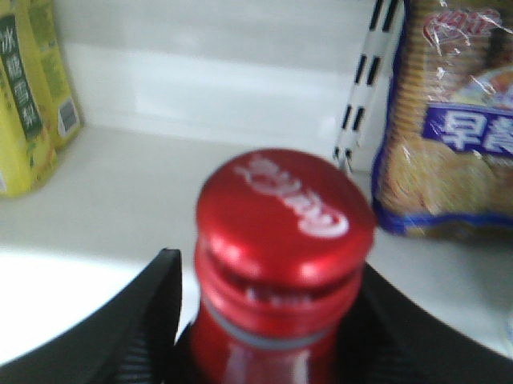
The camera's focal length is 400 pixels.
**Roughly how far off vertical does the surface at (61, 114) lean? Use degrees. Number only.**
1

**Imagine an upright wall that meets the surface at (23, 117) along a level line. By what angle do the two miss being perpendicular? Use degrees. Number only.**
89

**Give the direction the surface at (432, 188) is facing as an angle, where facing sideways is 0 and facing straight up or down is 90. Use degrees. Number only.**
17

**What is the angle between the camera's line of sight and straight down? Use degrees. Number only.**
51

